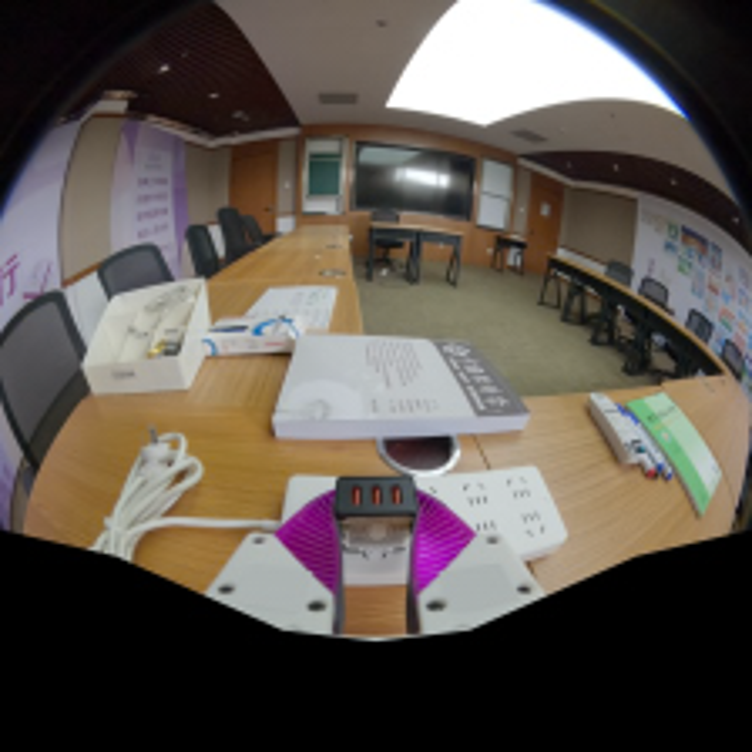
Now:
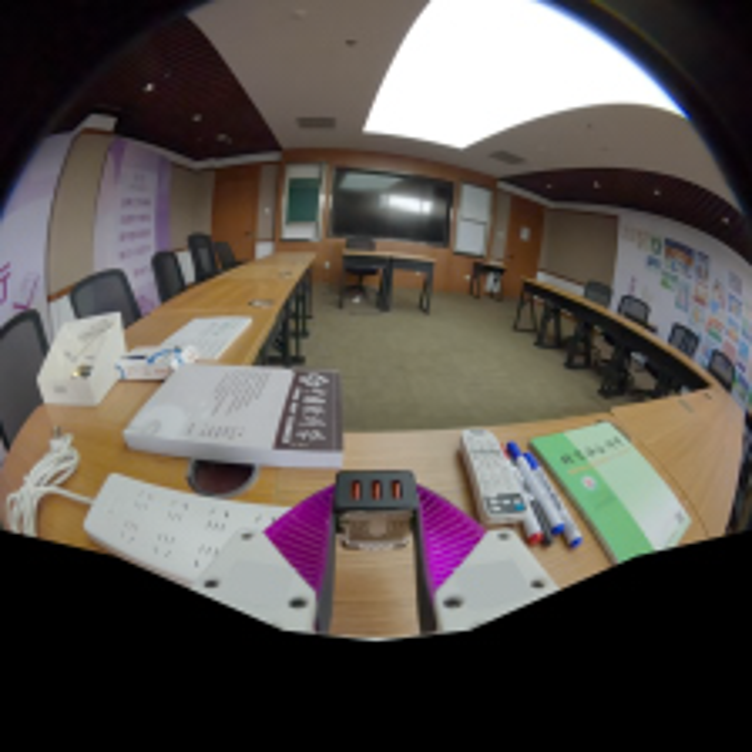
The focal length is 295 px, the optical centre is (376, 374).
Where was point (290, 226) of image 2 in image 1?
[311, 200]
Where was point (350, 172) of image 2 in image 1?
[369, 146]
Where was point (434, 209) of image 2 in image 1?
[457, 184]
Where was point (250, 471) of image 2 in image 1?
[448, 442]
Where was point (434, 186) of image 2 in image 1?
[456, 161]
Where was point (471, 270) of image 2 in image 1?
[494, 243]
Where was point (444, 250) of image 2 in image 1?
[467, 223]
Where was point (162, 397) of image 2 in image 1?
[305, 373]
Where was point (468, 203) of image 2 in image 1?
[489, 178]
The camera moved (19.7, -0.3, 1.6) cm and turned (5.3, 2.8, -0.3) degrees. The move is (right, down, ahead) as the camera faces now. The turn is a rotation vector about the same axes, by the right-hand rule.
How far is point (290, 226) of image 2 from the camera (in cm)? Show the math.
In image 1: (311, 200)
Lens distortion: too large to triangulate
Depth by eye ≈ 460.6 cm
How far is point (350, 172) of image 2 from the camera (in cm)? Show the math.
In image 1: (369, 146)
Lens distortion: too large to triangulate
Depth by eye ≈ 430.2 cm
